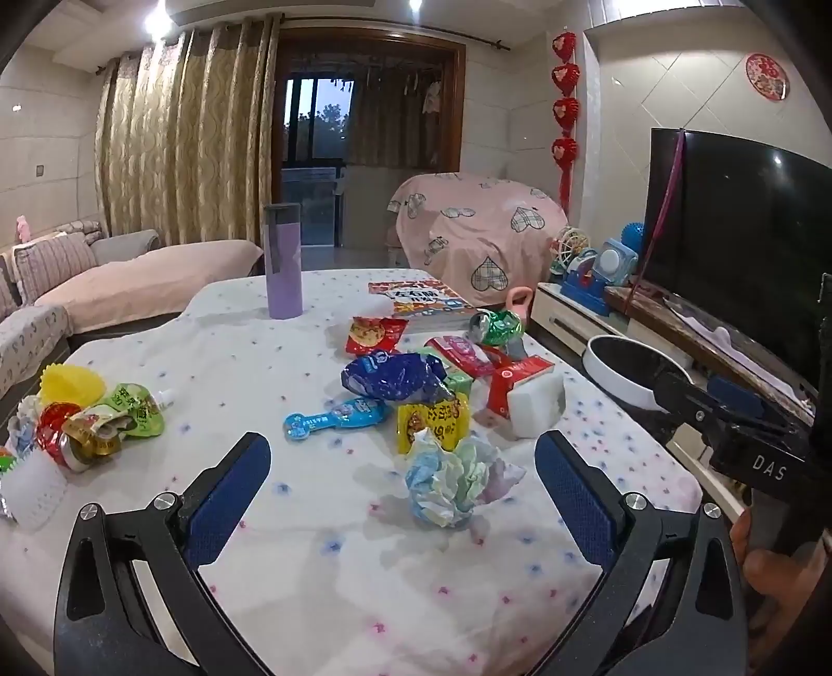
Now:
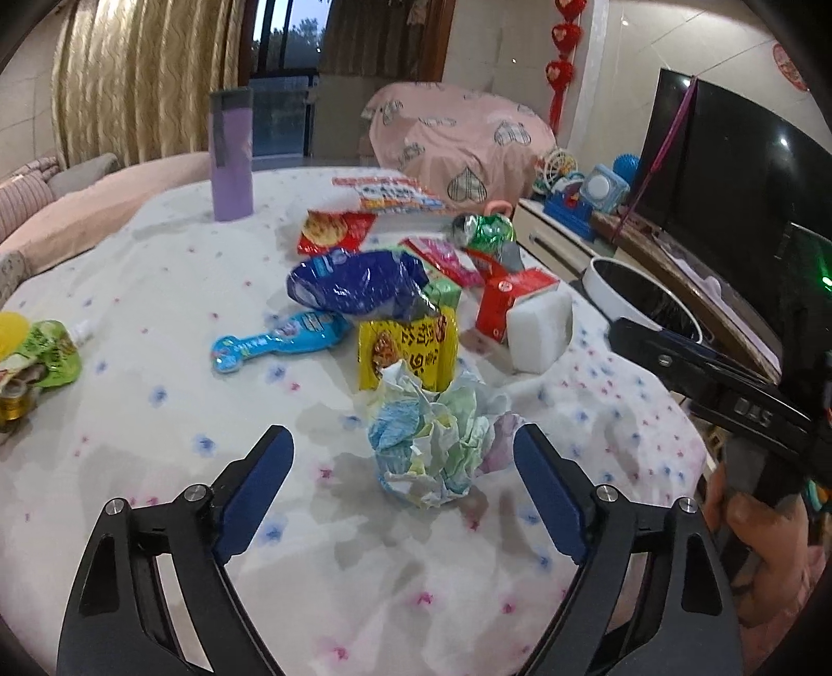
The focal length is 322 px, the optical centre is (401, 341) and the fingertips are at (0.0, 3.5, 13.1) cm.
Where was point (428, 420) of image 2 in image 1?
[444, 464]
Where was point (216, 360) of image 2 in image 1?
[288, 431]
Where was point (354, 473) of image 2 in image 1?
[395, 508]
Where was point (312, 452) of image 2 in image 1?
[364, 494]
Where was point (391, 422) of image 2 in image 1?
[421, 467]
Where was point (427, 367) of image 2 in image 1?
[447, 436]
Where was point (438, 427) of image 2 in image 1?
[450, 466]
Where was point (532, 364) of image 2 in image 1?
[528, 431]
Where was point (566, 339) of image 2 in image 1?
[559, 411]
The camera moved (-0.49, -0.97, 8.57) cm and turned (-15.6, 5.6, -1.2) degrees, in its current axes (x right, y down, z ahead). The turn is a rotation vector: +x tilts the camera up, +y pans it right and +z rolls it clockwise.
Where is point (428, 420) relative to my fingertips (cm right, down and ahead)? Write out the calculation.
In image 1: (444, 464)
Lens distortion: too large to triangulate
Depth ≈ 13.5 cm
Right of the camera = (x - centre x) × depth / focal length = (428 - 401) × 13.5 / 322 = 1.1 cm
Down from the camera = (y - centre y) × depth / focal length = (420 - 341) × 13.5 / 322 = 3.3 cm
From the fingertips = (right, down, depth) - fingertips = (1.1, 3.3, 13.5) - (0.0, 3.5, 13.1) = (1.1, -0.2, 0.4) cm
Between the fingers? yes
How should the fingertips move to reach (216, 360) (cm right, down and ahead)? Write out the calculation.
In image 1: (288, 431)
Lens distortion: too large to triangulate
Depth ≈ 20.1 cm
Right of the camera ≈ -13.1 cm
Down from the camera ≈ 1.3 cm
From the fingertips = (right, down, depth) - fingertips = (-13.1, 1.3, 20.1) - (0.0, 3.5, 13.1) = (-13.1, -2.2, 7.0) cm
Between the fingers? no
